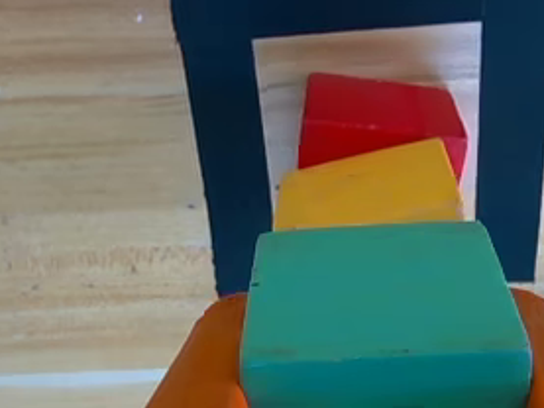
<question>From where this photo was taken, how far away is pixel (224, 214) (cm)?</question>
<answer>24.0 cm.</answer>
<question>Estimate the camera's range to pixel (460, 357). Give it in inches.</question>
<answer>4.1 in.</answer>
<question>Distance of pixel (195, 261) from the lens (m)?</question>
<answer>0.248 m.</answer>
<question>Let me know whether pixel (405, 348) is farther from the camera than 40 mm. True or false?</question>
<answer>True.</answer>
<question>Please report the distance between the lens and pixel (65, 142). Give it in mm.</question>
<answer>234 mm.</answer>
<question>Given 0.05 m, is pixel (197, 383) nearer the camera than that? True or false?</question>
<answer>False.</answer>
